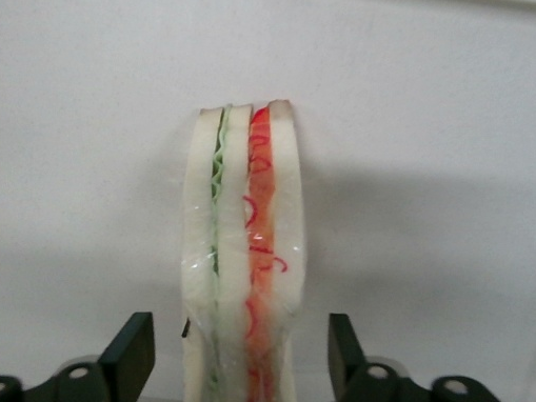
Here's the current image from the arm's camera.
How much reach is still needed along the approach axis to get level with the tray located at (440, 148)? Answer: 6.0 centimetres
teleop check: sideways distance from claw to the tray? Answer: 10.0 centimetres right
fingertips—the sandwich distance? Answer: 3.0 centimetres
